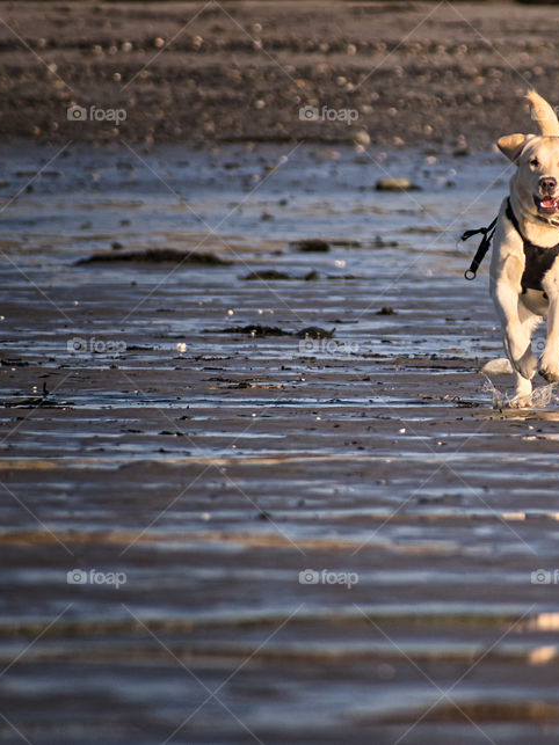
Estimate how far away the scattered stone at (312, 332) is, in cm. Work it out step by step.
Endpoints: (295, 332), (333, 335)
Real size ≈ 29.2 cm
Size in the image = √((333 - 295)² + (335 - 332)²) = 38 px
Focal length ≈ 1770 px
Depth = focal length · real size / size in the image = 1770 · 29.2 / 38 = 1360.1 cm
